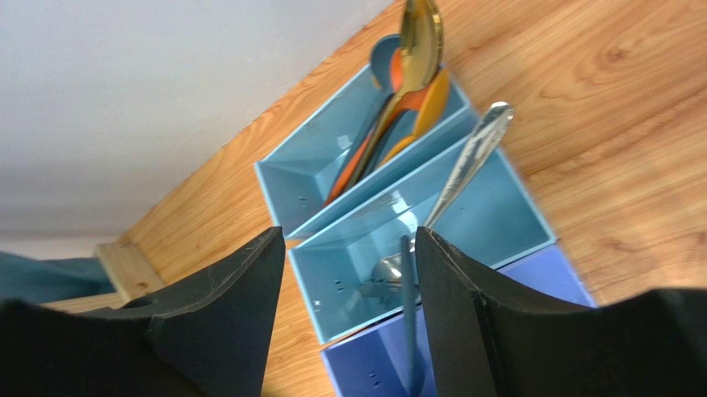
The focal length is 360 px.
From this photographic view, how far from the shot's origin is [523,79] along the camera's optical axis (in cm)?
26.2

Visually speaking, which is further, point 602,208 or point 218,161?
point 218,161

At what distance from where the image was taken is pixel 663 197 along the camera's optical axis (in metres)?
0.213

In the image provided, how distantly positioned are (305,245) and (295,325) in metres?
0.130

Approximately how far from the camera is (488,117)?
0.192 meters

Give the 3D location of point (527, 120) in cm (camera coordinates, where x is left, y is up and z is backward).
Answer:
(-13.0, 5.6, -25.8)

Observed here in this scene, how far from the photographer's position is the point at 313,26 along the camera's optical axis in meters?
0.322

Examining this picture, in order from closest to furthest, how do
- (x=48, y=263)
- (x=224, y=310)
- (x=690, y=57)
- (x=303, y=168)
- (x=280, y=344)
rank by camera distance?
1. (x=224, y=310)
2. (x=690, y=57)
3. (x=303, y=168)
4. (x=280, y=344)
5. (x=48, y=263)

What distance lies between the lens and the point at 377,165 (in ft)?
0.905

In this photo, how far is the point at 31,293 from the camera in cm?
42.5

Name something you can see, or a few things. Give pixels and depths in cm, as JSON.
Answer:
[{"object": "dark slim handle", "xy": [409, 314], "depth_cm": 22.7}]

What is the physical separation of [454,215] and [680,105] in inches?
5.94

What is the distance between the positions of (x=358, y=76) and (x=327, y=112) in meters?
0.038

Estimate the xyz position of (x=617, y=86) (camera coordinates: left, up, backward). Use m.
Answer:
(-0.175, 0.072, -0.230)

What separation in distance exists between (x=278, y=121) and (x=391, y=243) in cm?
19.4

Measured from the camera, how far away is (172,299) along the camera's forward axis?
7.6 cm

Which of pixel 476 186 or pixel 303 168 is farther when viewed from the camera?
pixel 303 168

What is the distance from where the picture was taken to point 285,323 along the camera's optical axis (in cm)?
37.1
